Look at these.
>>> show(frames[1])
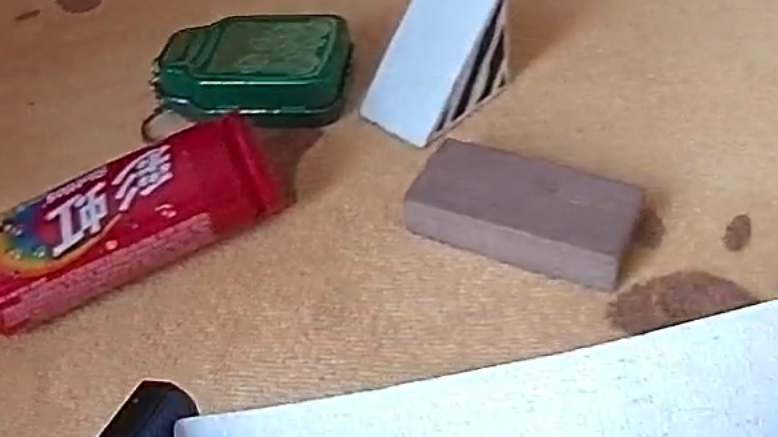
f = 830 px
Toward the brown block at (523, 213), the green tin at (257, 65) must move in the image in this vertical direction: down.
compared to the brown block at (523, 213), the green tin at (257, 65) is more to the left in this shot.
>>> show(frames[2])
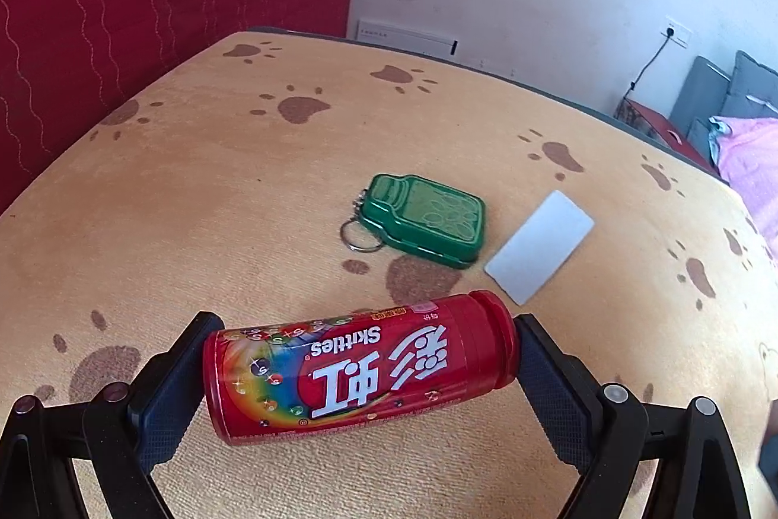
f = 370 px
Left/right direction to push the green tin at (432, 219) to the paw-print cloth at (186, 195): left.
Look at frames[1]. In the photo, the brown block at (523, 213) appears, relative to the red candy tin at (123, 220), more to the right.
